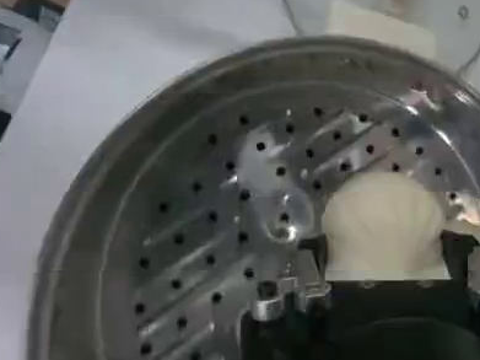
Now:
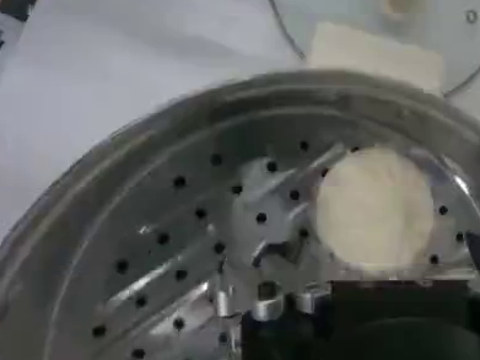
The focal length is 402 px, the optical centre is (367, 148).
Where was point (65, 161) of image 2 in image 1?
[97, 139]
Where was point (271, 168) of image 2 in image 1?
[290, 135]
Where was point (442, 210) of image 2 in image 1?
[438, 171]
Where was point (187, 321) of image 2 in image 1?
[218, 262]
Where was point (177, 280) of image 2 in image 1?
[210, 228]
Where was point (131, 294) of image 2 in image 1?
[171, 238]
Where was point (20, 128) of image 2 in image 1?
[58, 109]
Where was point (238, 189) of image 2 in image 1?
[261, 152]
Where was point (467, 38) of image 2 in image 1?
[459, 33]
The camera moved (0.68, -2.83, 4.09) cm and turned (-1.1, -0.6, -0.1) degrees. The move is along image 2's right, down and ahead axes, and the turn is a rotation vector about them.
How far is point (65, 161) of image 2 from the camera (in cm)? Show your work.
Same point in image 1: (97, 139)
Lens distortion: too large to triangulate
Estimated depth ≈ 35.0 cm
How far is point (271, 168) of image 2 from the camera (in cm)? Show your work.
Same point in image 1: (290, 135)
Lens distortion: small
With the camera's turn undone = (290, 135) rotated by (1.1, 0.6, 0.1) degrees = (294, 127)
Shift in y = 127 - 168 = -41 px
Pixels from centre = 127 - 148 = -21 px
Depth = (focal length * move down - pixels from centre * move ahead) / shift = (402 * (-2.83) - (-21) * 4.09) / (-41) = (-1137.66 - (-85.89)) / (-41) = -1051.77 / (-41) = 25.7 cm
